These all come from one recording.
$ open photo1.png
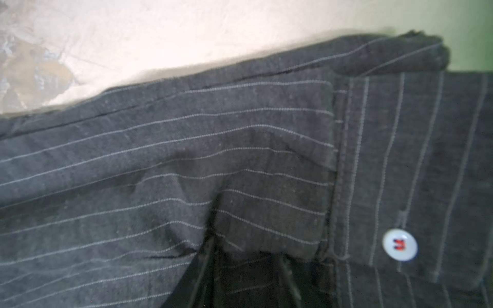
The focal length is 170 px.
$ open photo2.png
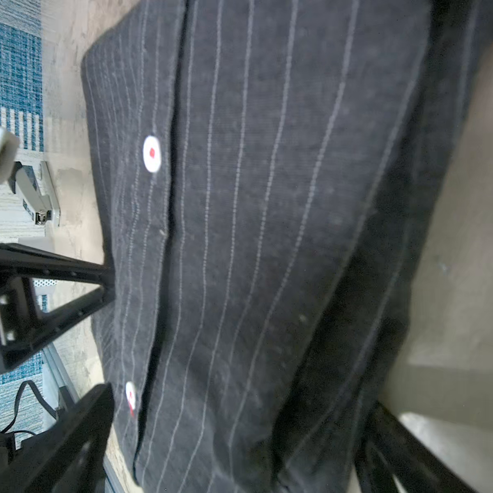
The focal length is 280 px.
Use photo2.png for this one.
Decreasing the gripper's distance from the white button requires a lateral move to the left.
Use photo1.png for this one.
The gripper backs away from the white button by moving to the left.
